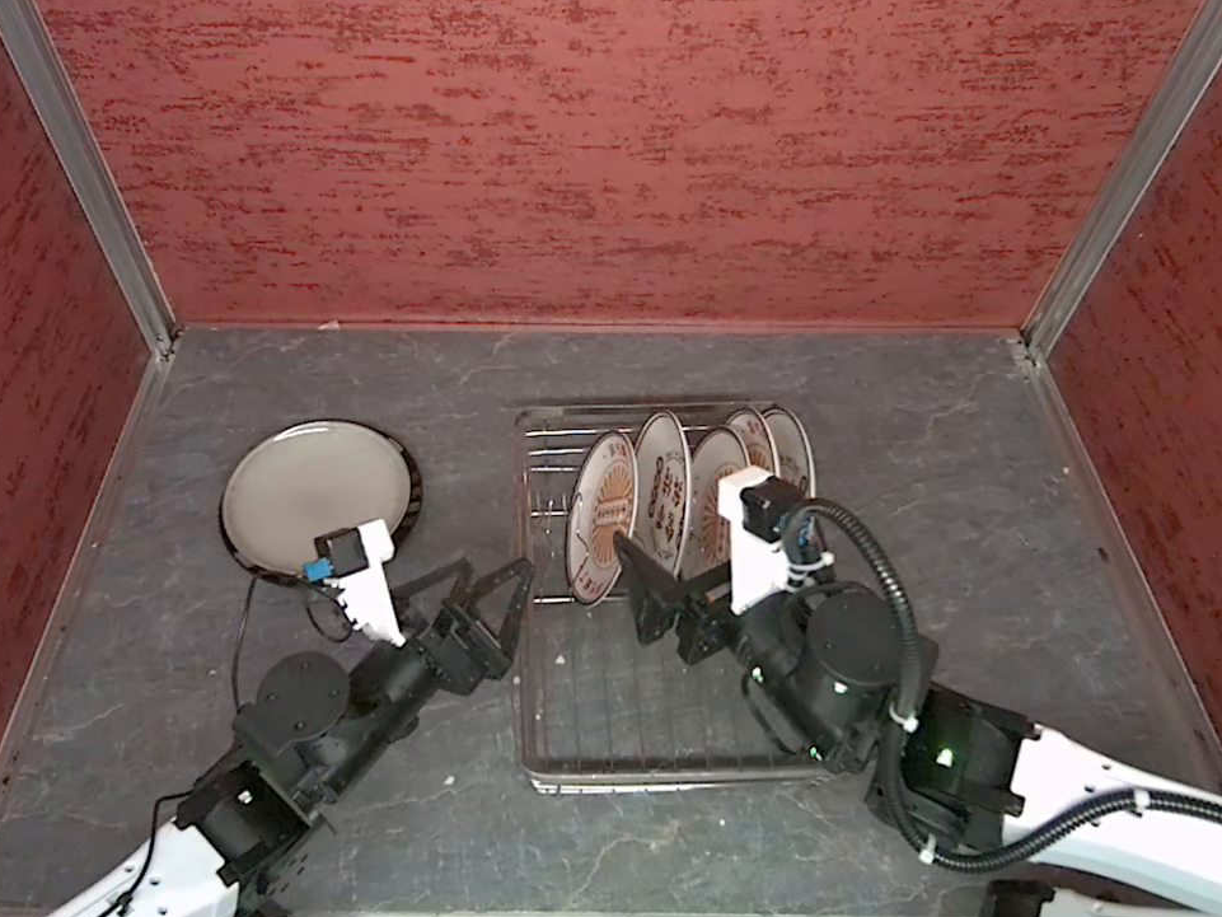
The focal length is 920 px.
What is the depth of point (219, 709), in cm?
90.4
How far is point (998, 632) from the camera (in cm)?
97.0
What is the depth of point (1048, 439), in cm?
117.7
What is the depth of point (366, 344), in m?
1.238
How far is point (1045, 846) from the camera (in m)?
0.494
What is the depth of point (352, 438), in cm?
109.6
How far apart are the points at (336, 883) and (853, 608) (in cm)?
54.8
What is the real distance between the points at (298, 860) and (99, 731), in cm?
40.1
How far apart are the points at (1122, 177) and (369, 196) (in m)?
0.888
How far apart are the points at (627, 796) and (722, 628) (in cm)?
31.6
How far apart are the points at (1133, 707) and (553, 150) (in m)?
0.847
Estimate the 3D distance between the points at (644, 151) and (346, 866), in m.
0.800
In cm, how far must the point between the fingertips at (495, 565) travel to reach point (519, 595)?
5.9
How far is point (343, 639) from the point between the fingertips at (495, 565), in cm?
13.4
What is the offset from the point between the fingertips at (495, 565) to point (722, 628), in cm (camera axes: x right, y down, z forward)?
16.2, 2.5, -11.5
